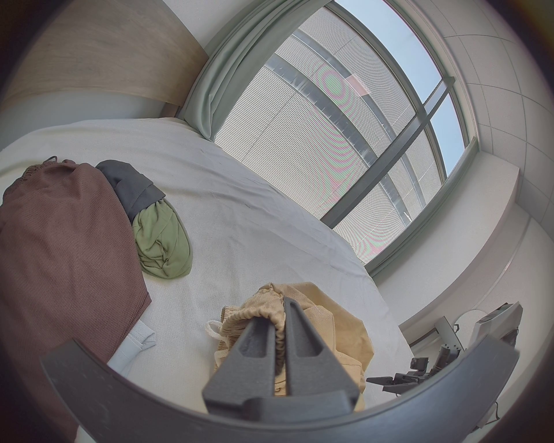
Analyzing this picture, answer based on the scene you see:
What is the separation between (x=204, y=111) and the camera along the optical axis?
753 mm

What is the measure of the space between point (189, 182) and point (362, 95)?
147.6 cm

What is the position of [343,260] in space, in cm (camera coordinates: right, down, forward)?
(44.0, 24.8, 91.6)

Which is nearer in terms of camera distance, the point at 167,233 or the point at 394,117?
the point at 167,233

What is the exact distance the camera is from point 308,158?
119.4 cm

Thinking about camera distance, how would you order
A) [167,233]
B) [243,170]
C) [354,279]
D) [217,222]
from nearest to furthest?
[167,233] → [217,222] → [354,279] → [243,170]

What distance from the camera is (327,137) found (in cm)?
111.5

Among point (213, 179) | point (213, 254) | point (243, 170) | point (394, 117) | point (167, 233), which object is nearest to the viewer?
point (167, 233)

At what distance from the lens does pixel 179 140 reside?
1.831 feet

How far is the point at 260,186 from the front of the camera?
2.901 feet

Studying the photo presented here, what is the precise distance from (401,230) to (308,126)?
1755mm

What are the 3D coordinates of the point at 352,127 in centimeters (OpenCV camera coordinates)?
(65.7, -82.5, 107.9)

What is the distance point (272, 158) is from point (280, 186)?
0.257 meters

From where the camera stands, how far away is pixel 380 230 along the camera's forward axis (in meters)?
1.587

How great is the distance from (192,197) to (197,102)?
2.604ft

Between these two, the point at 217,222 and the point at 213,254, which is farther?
the point at 217,222

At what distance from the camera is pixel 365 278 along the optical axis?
3.220ft

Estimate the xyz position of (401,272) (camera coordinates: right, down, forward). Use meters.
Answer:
(1.572, 0.635, 1.493)

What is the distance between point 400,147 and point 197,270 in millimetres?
1758

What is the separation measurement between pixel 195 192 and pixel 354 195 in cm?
137.7

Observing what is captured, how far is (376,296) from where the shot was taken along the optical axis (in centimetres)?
83.3

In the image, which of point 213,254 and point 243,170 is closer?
point 213,254

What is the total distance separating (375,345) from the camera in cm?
38.4
